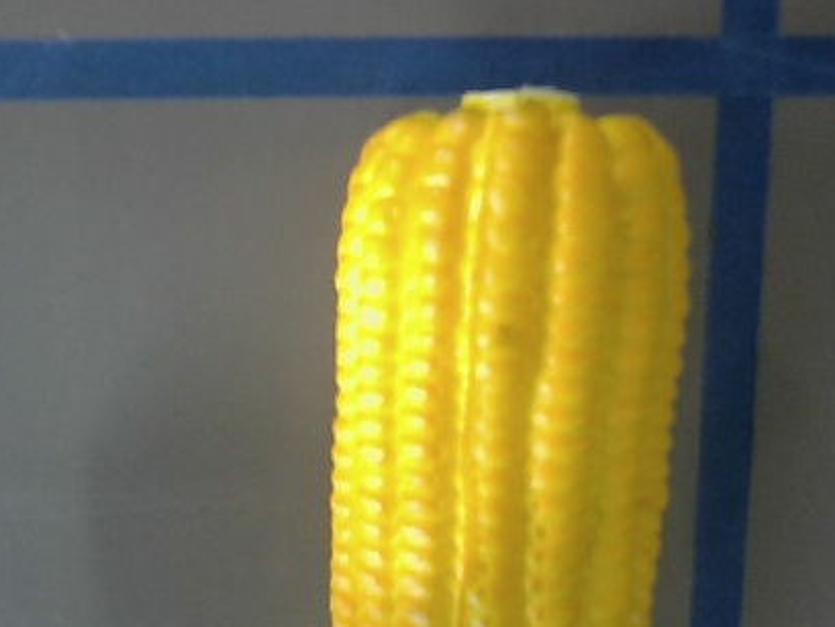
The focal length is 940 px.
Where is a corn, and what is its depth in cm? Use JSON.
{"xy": [511, 254], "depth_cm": 13.0}
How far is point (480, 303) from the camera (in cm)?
13.1
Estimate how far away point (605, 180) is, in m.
0.130
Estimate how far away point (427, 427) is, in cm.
13.6
